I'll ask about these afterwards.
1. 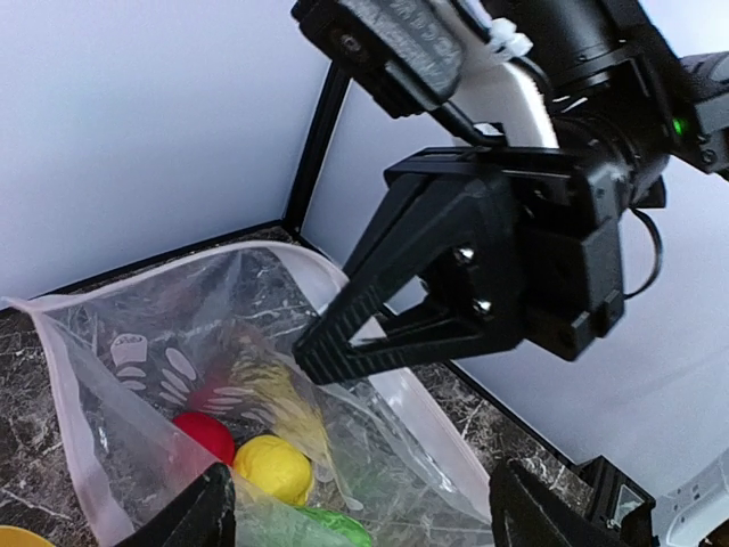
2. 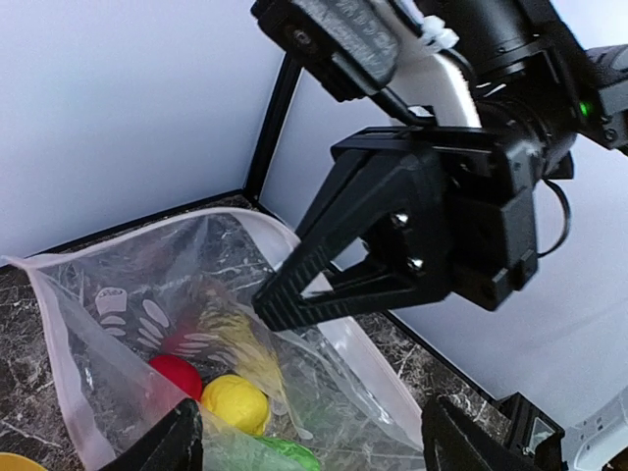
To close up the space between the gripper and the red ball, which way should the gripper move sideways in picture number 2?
left
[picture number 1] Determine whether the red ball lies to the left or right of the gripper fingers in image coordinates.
left
